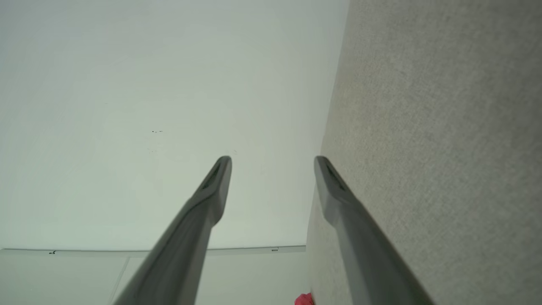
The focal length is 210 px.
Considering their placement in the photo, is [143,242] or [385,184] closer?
[385,184]

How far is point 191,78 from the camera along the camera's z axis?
22.91 inches

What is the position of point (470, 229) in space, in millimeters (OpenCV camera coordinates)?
(131, 52, 128)

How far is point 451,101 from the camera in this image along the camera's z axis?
0.138 m

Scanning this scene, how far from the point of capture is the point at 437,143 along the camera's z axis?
15.1cm

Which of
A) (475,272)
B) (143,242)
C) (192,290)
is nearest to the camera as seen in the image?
(192,290)

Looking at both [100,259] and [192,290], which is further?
[100,259]

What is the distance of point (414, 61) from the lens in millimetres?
170

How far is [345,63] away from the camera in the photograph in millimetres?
317

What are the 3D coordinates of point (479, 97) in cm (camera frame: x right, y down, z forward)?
(12.8, -3.2, 12.0)

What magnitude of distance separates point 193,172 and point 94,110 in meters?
0.357

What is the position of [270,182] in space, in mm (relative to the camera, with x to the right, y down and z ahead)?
(3, 128, 814)

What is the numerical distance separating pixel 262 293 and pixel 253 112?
0.703 metres

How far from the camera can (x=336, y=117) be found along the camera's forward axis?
36.5cm

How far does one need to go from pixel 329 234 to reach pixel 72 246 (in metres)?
1.345

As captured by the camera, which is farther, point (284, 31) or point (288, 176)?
point (288, 176)

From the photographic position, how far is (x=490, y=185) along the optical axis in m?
0.115

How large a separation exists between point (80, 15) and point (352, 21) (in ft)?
2.044

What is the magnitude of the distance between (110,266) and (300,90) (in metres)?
1.059

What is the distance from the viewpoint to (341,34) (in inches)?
20.49

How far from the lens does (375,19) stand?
0.748 feet

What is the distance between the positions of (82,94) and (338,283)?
81.1 cm

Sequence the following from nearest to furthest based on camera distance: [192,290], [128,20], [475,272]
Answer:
1. [192,290]
2. [475,272]
3. [128,20]
